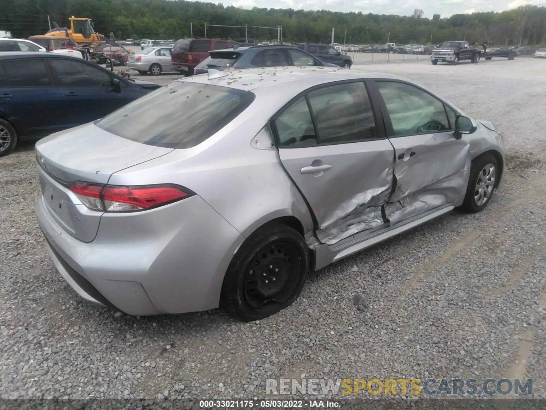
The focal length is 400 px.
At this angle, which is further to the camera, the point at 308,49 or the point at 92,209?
the point at 308,49

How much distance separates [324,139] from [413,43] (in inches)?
2700

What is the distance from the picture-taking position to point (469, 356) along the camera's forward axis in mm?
2486

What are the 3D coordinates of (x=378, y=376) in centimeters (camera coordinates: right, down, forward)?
(61, 100, 234)

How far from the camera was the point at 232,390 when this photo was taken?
2242 mm

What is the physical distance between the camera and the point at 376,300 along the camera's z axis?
3016mm

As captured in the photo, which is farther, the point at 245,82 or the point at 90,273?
the point at 245,82

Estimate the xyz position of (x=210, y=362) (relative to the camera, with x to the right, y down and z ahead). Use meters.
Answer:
(-0.38, 0.95, 2.42)

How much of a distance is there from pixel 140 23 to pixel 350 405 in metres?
46.1

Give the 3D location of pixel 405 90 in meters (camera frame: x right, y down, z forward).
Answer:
(1.21, -1.05, 3.67)

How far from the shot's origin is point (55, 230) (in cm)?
257

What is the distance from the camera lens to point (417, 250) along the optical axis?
3.76 m

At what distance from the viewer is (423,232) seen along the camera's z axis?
164 inches

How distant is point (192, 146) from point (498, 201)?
13.5ft

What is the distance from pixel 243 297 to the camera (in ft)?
8.62

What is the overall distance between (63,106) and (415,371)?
6627 millimetres

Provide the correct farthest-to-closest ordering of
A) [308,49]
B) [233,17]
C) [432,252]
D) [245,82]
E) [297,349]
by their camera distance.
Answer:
[233,17] > [308,49] > [432,252] > [245,82] > [297,349]

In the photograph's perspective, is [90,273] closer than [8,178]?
Yes

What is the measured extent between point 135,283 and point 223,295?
0.58m

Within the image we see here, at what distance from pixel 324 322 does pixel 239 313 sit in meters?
0.59

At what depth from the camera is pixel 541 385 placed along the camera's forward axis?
7.54 ft

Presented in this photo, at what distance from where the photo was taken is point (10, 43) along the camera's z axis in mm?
13461

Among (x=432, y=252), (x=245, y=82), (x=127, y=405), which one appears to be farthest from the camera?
(x=432, y=252)
